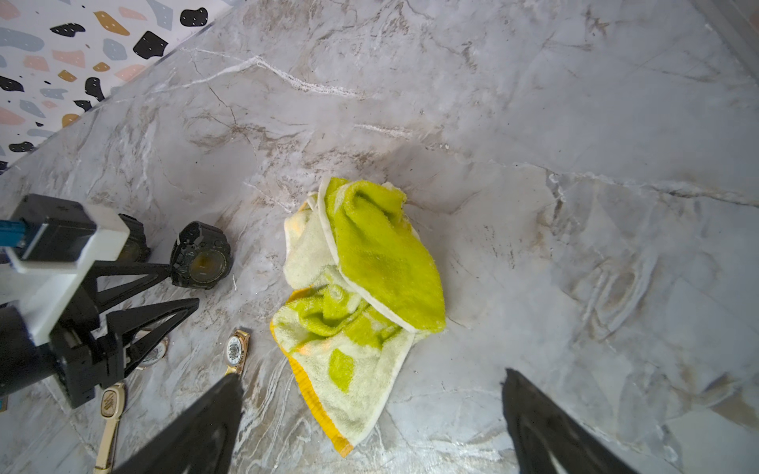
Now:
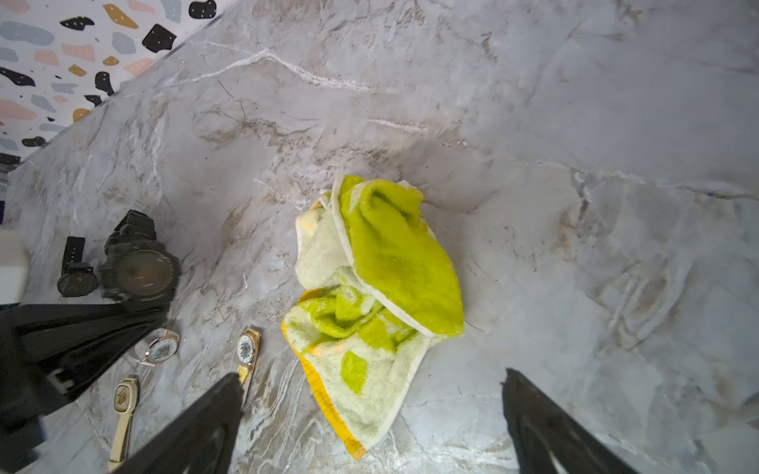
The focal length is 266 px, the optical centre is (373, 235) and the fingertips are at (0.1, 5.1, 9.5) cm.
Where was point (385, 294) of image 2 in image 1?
[369, 291]
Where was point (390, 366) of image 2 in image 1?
[376, 363]
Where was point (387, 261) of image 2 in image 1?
[371, 259]
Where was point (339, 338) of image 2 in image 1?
[326, 336]
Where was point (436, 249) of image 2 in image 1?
[418, 247]
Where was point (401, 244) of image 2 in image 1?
[384, 242]
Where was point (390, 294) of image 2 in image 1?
[374, 291]
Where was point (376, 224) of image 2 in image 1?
[360, 223]
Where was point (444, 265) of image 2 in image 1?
[426, 262]
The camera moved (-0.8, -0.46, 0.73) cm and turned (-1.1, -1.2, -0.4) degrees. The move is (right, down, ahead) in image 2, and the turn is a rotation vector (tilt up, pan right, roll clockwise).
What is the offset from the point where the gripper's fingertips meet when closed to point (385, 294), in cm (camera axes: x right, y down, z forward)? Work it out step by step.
Match in image 1: (369, 291)
Lens distortion: small
Corrected for the turn = (369, 291) rotated by (1.1, 1.2, 0.4) degrees = (374, 286)
Disparity in x = 374 - 385 = -11 px
Pixels from centre = 374 - 373 = 1 px
Depth = (focal length · move right - pixels from centre · move ahead) / disparity = (266 · (-0.8) - 1 · 0.73) / (-11) = (-212.8 - 0.73) / (-11) = -213.53 / (-11) = 19.4 cm
Right of the camera ≈ 0.8 cm
Down from the camera ≈ 4.0 cm
Offset = (right, down, depth) - fingertips = (0.8, 4.0, 19.4) - (0.1, 5.1, 9.5) = (0.7, -1.1, 9.9) cm
Between the fingers? no
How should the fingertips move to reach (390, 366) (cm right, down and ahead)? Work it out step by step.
Match in image 1: (376, 363)
Lens distortion: small
Corrected for the turn = (376, 363) rotated by (1.1, 1.2, 0.4) degrees = (381, 357)
Disparity in x = 381 - 390 = -9 px, too small to triangulate
Estimated depth ≈ 22.8 cm
Right of the camera ≈ 1.5 cm
Down from the camera ≈ 10.5 cm
Offset = (right, down, depth) - fingertips = (1.5, 10.5, 22.8) - (0.1, 5.1, 9.5) = (1.4, 5.4, 13.3) cm
Between the fingers? no
